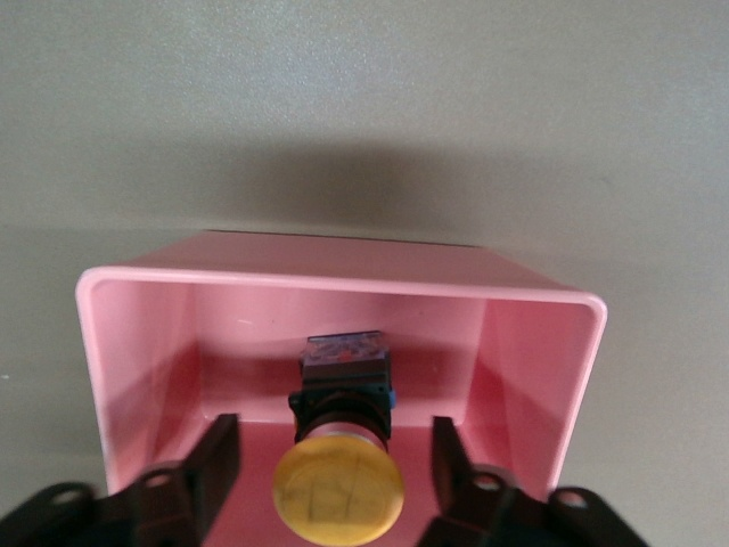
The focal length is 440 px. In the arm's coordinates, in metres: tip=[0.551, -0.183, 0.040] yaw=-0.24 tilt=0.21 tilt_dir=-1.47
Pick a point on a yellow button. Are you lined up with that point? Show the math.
Yellow button: at (337, 491)
Where the gripper would land: (338, 435)
Offset right in the picture ≈ -0.001 m
Offset up in the picture ≈ 0.011 m (measured in the arm's xy plane; from this camera angle, the point appears below the landing spot)
Picture right, in the arm's axes = (cos(yaw), sin(yaw)) = (cos(-0.24), sin(-0.24)) = (0.971, -0.238)
Picture up, in the arm's axes = (-sin(yaw), cos(yaw)) = (0.238, 0.971)
Move = offset right · picture right + offset up · picture up = -0.001 · (0.971, -0.238) + 0.011 · (0.238, 0.971) = (0.002, 0.011) m
New position = tip + move = (0.551, -0.183) + (0.002, 0.011) = (0.553, -0.172) m
Length of the move = √(0.002² + 0.011²) = 0.011 m
Lined up (within 0.02 m)? 0.011 < 0.02, so yes
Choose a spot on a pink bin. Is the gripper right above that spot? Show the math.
Pink bin: at (137, 341)
Where the gripper would land: (338, 435)
Offset right in the picture ≈ -0.061 m
Offset up in the picture ≈ 0.046 m
Picture right, in the arm's axes = (cos(yaw), sin(yaw)) = (cos(-0.24), sin(-0.24)) = (0.971, -0.238)
Picture up, in the arm's axes = (-sin(yaw), cos(yaw)) = (0.238, 0.971)
Move = offset right · picture right + offset up · picture up = -0.061 · (0.971, -0.238) + 0.046 · (0.238, 0.971) = (-0.048, 0.059) m
New position = tip + move = (0.551, -0.183) + (-0.048, 0.059) = (0.503, -0.124) m
Length of the move = √((-0.048)² + 0.059²) = 0.076 m
Lined up (within 0.02 m)? 0.076 ≥ 0.02, so no
